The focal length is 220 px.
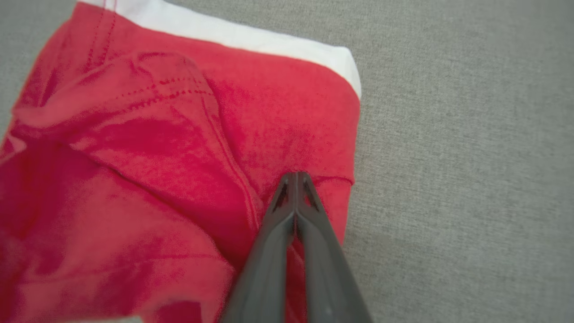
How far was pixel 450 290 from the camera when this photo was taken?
11.4cm

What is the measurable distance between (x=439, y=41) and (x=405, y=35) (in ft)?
0.08

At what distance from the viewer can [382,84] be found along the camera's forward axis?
140mm

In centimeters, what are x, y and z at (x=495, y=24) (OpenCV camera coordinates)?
(15.1, -9.9, 15.1)

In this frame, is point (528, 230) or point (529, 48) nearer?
point (528, 230)

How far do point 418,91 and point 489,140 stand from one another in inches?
1.97

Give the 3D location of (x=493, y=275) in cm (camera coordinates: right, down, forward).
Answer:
(11.2, 6.1, 11.4)

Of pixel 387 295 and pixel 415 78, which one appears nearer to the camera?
pixel 387 295

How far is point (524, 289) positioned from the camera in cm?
11.2

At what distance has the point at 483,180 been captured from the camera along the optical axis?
124 millimetres

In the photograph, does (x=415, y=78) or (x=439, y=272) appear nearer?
(x=439, y=272)

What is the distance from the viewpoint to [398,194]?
4.91 inches

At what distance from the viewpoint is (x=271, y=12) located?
161 millimetres

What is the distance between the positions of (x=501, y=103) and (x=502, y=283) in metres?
0.11

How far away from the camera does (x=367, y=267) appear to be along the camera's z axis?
4.68 inches

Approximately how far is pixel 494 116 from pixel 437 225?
3.09 inches

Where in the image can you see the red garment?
(135,134)

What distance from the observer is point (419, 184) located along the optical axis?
0.12 meters
